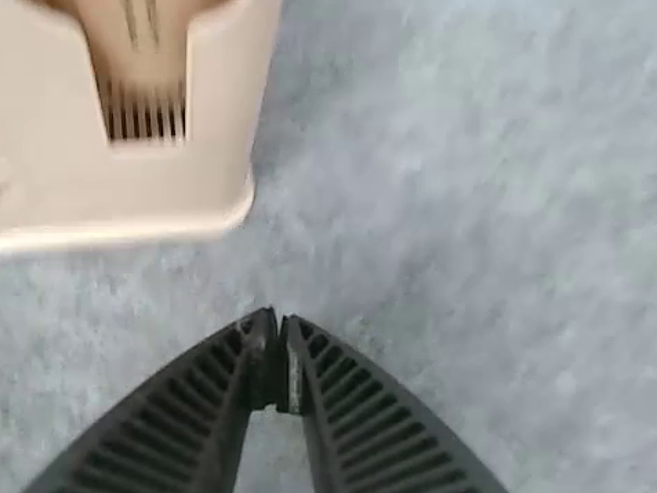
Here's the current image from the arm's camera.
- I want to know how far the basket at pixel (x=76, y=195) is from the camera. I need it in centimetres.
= 19.8
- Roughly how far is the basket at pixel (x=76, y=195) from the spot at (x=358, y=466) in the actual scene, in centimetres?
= 14.4
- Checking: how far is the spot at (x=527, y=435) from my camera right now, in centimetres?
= 22.0
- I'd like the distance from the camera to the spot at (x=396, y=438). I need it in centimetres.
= 9.6
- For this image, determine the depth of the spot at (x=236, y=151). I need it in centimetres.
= 19.8
